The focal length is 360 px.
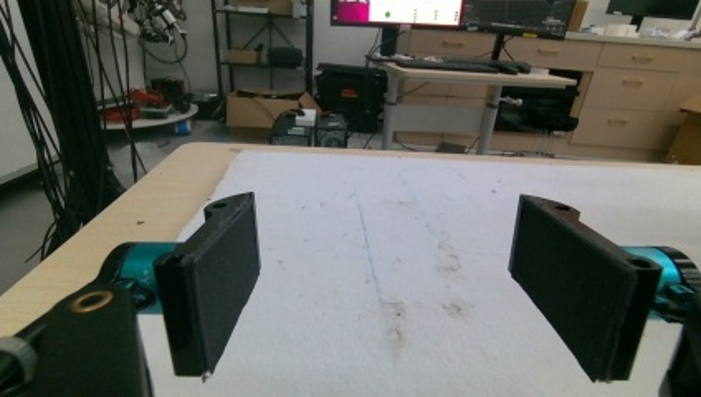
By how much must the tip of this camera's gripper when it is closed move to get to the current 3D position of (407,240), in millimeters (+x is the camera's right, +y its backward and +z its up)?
(37, -185, -27)

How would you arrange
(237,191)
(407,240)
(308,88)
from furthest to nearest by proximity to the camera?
(308,88) → (237,191) → (407,240)

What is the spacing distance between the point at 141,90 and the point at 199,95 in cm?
50.8

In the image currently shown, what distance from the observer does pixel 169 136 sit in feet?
8.22

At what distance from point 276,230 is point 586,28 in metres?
3.16

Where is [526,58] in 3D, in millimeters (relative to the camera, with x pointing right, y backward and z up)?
(1221, -2478, 973)

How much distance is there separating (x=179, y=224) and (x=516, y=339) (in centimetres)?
27.3

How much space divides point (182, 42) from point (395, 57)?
2034 millimetres

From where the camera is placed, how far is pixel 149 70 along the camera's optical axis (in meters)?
2.90

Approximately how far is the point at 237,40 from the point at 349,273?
3288 millimetres

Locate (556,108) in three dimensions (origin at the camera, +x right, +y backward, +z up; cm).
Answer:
(150.0, -260.3, 65.9)

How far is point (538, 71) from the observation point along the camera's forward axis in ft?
5.58

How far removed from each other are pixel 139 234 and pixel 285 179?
6.07 inches

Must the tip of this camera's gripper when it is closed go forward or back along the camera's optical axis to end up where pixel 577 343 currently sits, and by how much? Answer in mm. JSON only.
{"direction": "back", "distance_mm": 32}

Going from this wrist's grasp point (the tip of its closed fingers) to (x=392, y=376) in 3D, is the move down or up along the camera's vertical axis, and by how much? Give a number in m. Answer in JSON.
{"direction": "down", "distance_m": 0.083}

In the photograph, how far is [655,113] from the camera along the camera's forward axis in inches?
101.91

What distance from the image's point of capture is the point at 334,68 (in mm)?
2724

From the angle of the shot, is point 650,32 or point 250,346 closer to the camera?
point 250,346

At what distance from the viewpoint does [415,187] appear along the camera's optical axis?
0.40 m

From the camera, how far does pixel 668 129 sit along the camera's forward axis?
8.641ft

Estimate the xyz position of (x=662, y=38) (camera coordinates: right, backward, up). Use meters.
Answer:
(2.103, -2.410, 1.080)

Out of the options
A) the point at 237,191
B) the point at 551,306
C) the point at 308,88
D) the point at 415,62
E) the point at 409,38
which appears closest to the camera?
the point at 551,306

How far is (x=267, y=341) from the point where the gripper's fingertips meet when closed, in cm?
12.3

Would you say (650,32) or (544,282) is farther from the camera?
(650,32)

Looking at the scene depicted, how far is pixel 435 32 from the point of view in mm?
2427

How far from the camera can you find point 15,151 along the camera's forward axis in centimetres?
172.5

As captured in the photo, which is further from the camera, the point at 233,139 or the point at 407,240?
the point at 233,139
